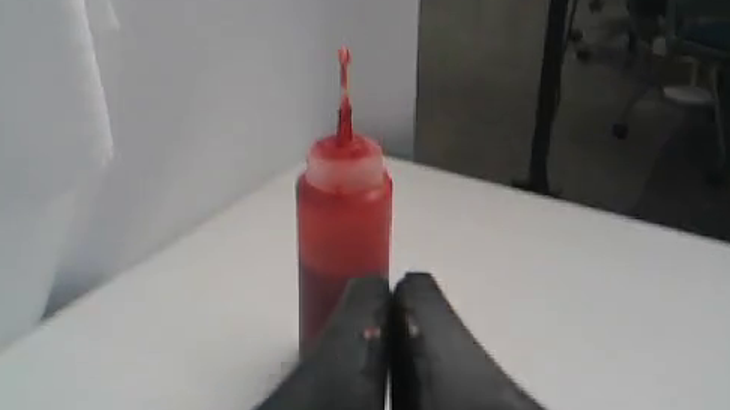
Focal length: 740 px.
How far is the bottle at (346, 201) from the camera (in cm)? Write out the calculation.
True span ≈ 6.8 cm
Edge pixels: (296, 201), (392, 201)
Span in pixels = 392 - 296 = 96 px
Depth = focal length × true span / span in pixels = 740 × 6.8 / 96 = 52.4 cm
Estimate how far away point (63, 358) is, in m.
0.589
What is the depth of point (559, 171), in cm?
279.7
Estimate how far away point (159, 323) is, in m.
0.621
